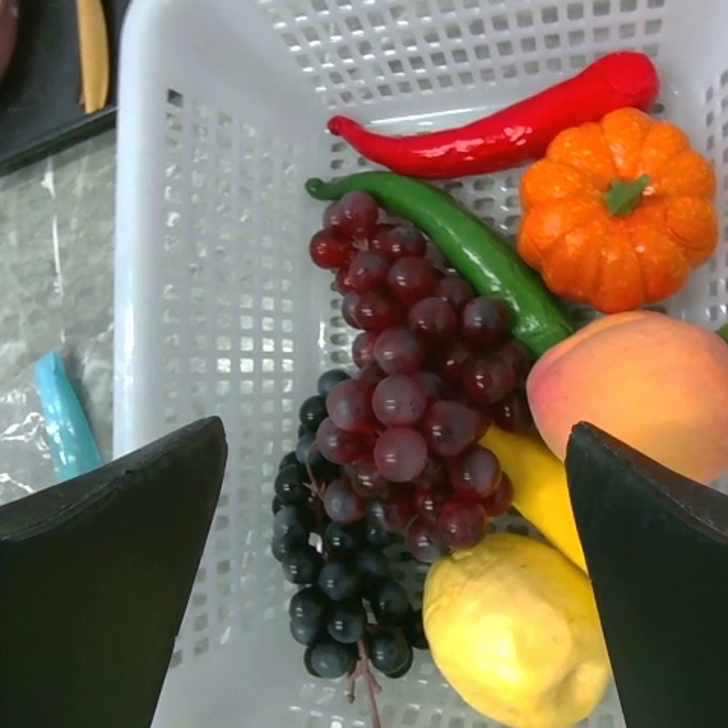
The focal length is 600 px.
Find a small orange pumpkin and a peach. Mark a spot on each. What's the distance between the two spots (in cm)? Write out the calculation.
Small orange pumpkin: pixel (616, 205), depth ≈ 22.3 cm
Peach: pixel (658, 395), depth ≈ 20.4 cm
Gap across the image ≈ 7.0 cm
Depth gap = 22.3 − 20.4 = 1.9 cm
Straight-line distance = √(gap across the image² + depth gap²) = √(7.0² + 1.9²) = 7.3 cm
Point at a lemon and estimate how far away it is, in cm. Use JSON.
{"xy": [514, 637], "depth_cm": 21.9}
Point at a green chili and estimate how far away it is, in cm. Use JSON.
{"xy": [446, 235], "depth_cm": 27.3}
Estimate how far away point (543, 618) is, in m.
0.22
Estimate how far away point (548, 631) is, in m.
0.22
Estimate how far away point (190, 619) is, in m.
0.26
